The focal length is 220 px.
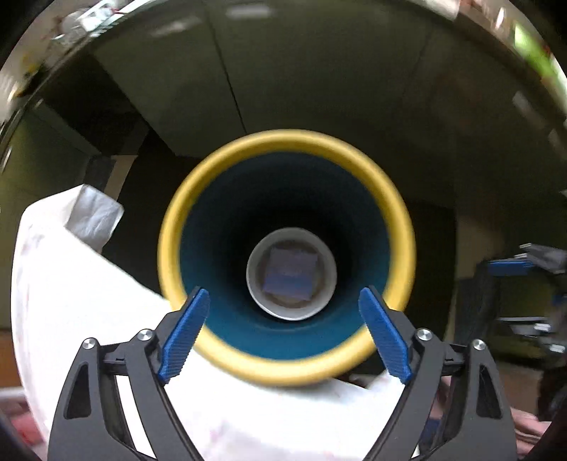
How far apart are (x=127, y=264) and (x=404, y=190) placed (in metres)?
1.188

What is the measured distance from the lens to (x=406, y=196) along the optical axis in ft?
2.381

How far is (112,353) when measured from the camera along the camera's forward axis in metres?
0.059

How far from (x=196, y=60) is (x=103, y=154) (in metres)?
1.036

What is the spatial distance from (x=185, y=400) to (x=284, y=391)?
0.320 ft

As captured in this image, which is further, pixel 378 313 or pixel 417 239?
pixel 417 239

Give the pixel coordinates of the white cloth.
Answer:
(82, 301)

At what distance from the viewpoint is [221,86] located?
42.0 cm

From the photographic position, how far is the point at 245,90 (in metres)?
0.426

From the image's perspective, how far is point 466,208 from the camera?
629 mm

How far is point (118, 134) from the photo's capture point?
693 millimetres

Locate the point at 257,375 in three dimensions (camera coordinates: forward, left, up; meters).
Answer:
(0.171, 0.021, -0.131)

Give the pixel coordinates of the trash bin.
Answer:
(400, 220)

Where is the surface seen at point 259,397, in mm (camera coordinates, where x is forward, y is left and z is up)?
(169, 20, -160)

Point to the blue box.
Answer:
[289, 275]

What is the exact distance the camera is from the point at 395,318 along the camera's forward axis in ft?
0.264

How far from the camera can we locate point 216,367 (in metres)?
0.180

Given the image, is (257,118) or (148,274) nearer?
(257,118)

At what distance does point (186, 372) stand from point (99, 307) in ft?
0.385

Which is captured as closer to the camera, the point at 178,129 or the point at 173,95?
the point at 173,95
